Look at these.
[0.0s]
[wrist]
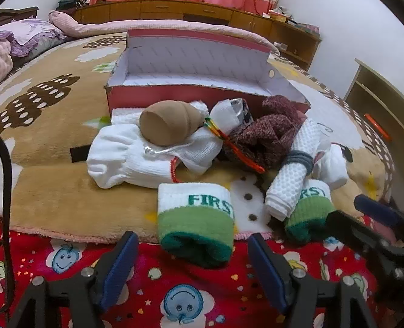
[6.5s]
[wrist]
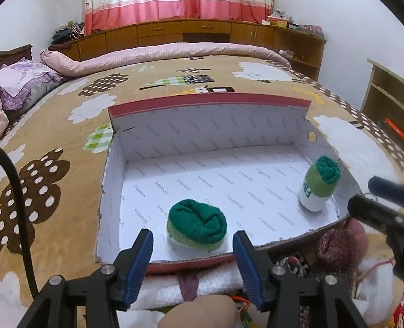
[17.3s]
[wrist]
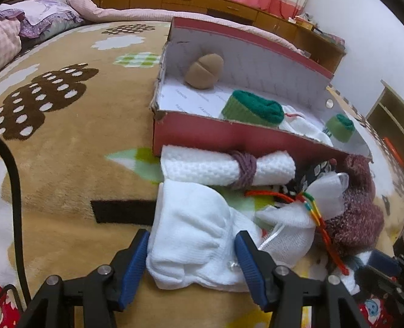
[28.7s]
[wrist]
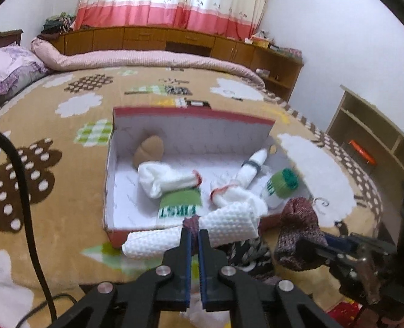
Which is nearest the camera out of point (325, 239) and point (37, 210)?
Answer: Point (325, 239).
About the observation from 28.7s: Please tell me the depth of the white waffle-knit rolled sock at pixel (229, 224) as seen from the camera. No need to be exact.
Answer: 13 cm.
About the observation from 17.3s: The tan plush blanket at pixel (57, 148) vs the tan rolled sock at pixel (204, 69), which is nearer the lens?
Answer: The tan plush blanket.
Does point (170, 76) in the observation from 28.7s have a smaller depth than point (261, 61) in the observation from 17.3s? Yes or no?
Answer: No.
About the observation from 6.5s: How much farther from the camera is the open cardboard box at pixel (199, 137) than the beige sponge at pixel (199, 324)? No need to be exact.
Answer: 17 cm.
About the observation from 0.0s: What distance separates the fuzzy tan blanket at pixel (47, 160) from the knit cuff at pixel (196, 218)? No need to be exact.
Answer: 18 cm.
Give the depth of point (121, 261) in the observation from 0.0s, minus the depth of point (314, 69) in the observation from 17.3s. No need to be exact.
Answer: -16 cm.
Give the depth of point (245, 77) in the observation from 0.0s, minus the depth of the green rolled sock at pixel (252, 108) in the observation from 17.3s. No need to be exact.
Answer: 23 cm.
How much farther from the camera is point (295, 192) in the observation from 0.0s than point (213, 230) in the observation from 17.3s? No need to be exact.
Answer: 4 cm.
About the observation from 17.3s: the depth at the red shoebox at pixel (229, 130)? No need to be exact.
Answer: 13 cm.
